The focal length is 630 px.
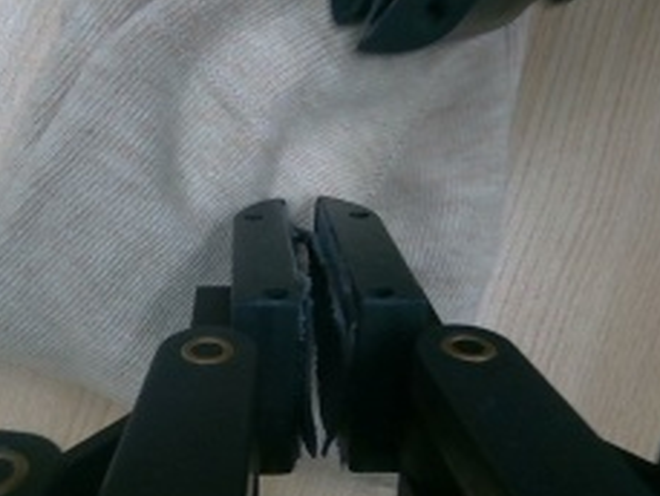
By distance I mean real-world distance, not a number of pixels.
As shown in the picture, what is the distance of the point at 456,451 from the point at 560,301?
0.082 m

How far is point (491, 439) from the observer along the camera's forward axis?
2.35 inches

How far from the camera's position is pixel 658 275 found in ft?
0.469

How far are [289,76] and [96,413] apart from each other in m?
0.064

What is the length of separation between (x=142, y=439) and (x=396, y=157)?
2.90 inches

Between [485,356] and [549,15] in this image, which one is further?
[549,15]

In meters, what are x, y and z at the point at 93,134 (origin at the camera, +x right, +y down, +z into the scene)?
(-0.037, -0.018, 0.096)

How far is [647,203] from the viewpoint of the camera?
14.4 cm

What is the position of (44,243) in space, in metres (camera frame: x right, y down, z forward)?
(-0.044, -0.001, 0.093)

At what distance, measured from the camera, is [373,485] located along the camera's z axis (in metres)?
0.121

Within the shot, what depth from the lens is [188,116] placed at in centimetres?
10.2

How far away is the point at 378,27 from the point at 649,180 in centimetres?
9.0

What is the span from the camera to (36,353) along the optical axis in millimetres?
94

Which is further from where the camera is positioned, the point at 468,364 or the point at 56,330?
the point at 56,330

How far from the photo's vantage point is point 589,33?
0.144m

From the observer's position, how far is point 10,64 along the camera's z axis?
0.110 m

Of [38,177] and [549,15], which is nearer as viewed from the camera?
[38,177]

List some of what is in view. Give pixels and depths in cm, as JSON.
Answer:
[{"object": "cloth", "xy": [223, 90], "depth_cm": 10.3}]
